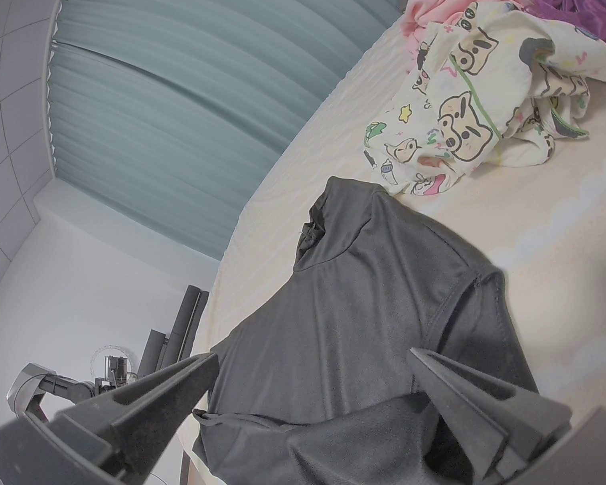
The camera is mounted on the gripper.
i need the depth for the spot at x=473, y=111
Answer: approx. 0.102 m
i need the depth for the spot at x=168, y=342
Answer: approx. 1.791 m
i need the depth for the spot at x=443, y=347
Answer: approx. 0.107 m
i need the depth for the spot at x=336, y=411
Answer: approx. 0.144 m
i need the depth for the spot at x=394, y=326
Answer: approx. 0.143 m
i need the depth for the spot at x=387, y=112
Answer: approx. 0.221 m
